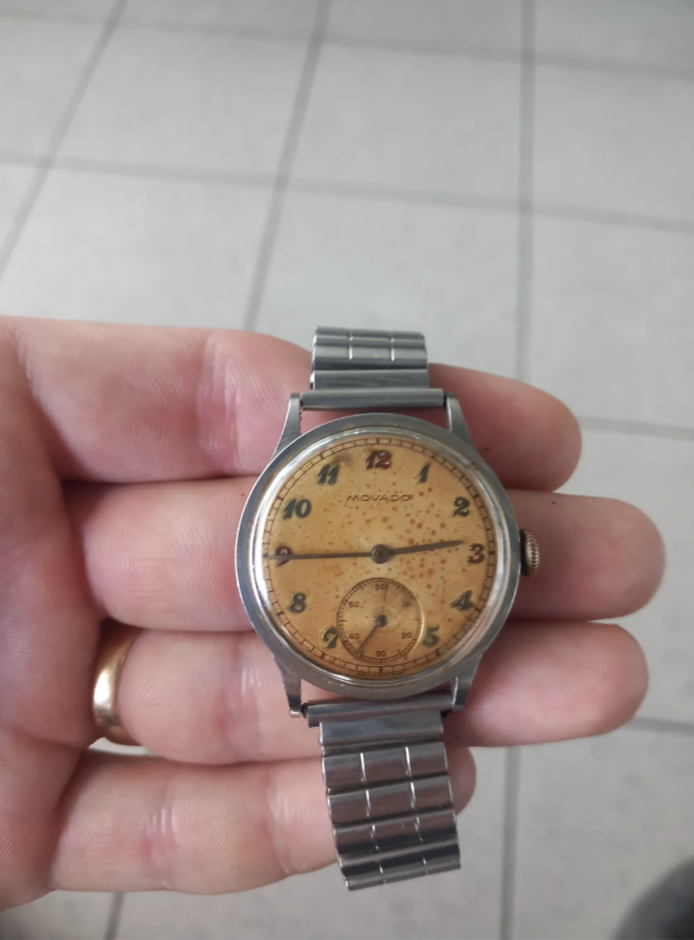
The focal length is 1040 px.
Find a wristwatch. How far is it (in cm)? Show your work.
Location: (380, 591)
Edges: (369, 332), (391, 881)
Size in pixels = sqrt((391 - 369)^2 + (881 - 332)^2) = 549 px
Real size ≈ 6.7 cm
Depth = focal length * real size / size in pixels = 1040 * 6.7 / 549 = 12.7 cm
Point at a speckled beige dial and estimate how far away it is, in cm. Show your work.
Location: (379, 556)
Edges: (366, 676), (394, 434)
Size in pixels = sqrt((394 - 366)^2 + (676 - 434)^2) = 244 px
Real size ≈ 3.0 cm
Depth = focal length * real size / size in pixels = 1040 * 3.0 / 244 = 12.8 cm
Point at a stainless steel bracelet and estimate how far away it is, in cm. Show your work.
Location: (381, 735)
Edges: (366, 332), (392, 881)
Size in pixels = sqrt((392 - 366)^2 + (881 - 332)^2) = 550 px
Real size ≈ 6.8 cm
Depth = focal length * real size / size in pixels = 1040 * 6.8 / 550 = 12.9 cm
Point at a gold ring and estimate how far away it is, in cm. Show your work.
Location: (112, 680)
Edges: (109, 740), (113, 621)
Size in pixels = sqrt((113 - 109)^2 + (740 - 621)^2) = 119 px
Real size ≈ 1.6 cm
Depth = focal length * real size / size in pixels = 1040 * 1.6 / 119 = 14.0 cm
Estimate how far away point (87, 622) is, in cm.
13.7
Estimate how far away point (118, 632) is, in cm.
14.3
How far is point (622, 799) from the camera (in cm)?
16.5
